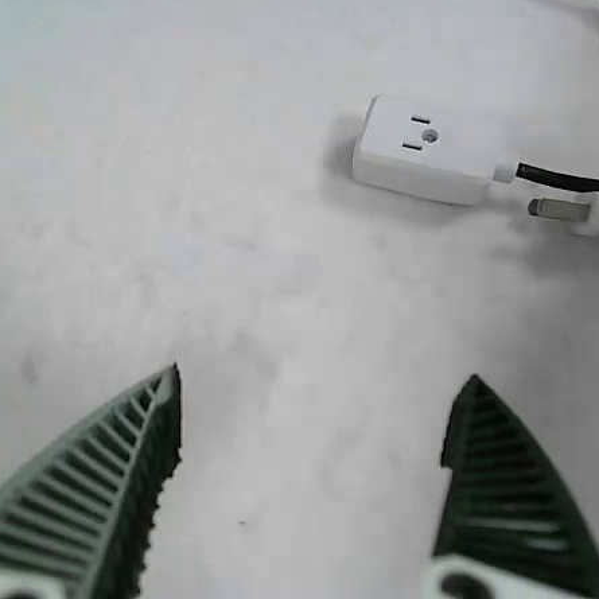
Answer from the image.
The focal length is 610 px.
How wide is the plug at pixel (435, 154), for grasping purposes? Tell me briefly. Side to side, the width of the plug at pixel (435, 154) is about 3.3 cm.
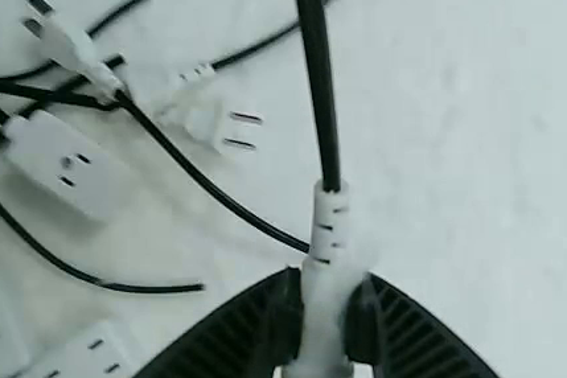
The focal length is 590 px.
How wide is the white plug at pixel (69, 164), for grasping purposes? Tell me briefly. Side to side, the width of the white plug at pixel (69, 164) is about 2.7 cm.
